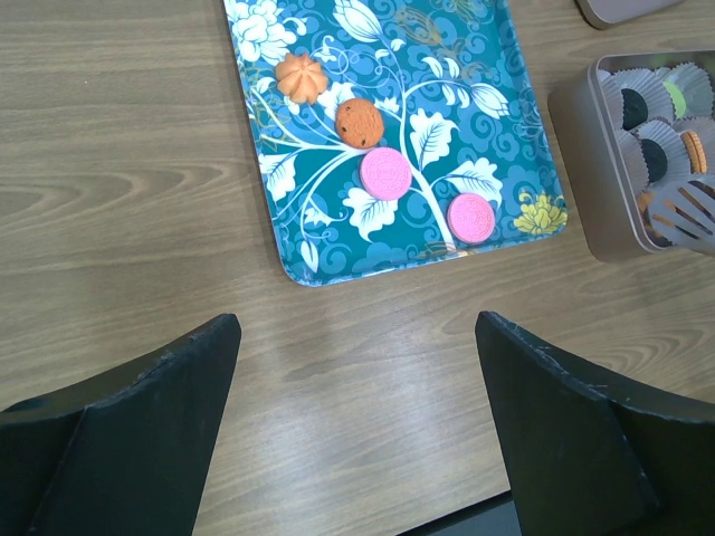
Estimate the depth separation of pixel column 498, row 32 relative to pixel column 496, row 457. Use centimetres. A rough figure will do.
6 cm.

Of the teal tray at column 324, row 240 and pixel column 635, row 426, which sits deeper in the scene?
The teal tray at column 324, row 240.

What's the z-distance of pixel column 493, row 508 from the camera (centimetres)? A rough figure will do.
35 cm.

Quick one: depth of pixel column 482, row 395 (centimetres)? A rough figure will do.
36 cm.

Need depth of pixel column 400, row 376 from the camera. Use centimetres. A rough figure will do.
34 cm.

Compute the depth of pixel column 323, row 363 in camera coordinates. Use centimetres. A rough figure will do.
33 cm.

